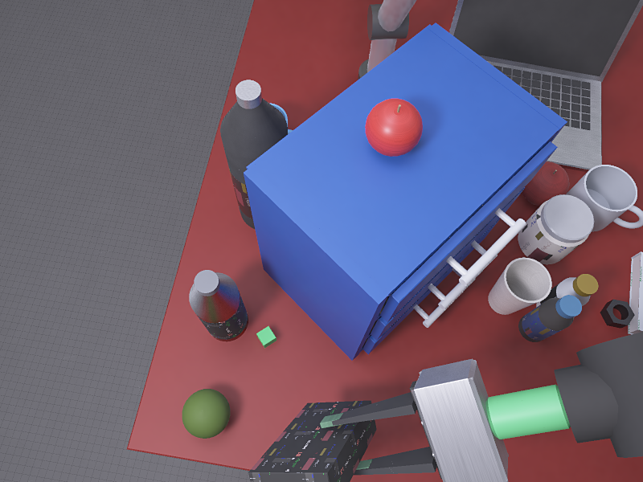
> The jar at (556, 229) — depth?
31.3 in
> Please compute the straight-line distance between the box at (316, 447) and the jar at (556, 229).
19.2 in
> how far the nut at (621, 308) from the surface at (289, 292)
20.9 in
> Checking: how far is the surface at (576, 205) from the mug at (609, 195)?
6.1 in
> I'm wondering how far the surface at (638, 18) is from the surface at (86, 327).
67.6 in
